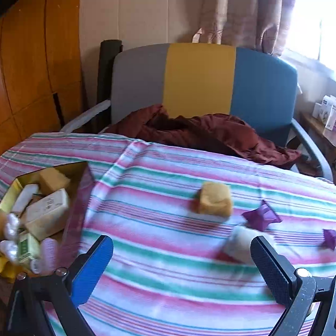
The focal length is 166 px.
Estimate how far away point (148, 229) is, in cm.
26.5
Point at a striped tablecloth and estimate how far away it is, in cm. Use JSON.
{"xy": [172, 271], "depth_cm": 21.8}
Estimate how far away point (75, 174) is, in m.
0.323
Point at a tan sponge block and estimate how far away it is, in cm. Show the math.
Position in the image: (214, 200)
Endpoints: (199, 197), (231, 200)
Span in pixels = √((231 − 199)² + (200 − 197)²) = 32 px
True span ≈ 5.5 cm
Depth = focal length × true span ÷ span in pixels = 166 × 5.5 ÷ 32 = 28.5 cm
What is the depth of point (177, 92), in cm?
80.1
